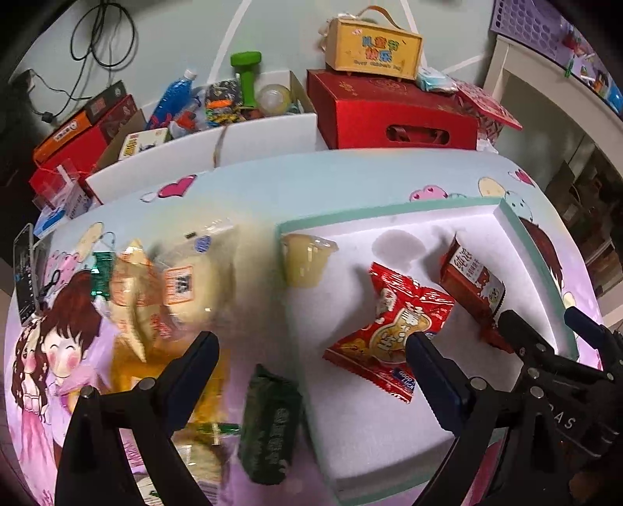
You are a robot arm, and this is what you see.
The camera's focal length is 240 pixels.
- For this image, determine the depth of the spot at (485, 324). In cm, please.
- 17.2cm
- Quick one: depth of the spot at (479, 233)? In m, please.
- 0.235m
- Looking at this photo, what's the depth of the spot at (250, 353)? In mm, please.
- 178mm
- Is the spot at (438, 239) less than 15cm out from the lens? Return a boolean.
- false
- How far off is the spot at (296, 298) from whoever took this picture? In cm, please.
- 20.0cm
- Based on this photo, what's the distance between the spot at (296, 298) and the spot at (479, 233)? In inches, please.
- 9.0in
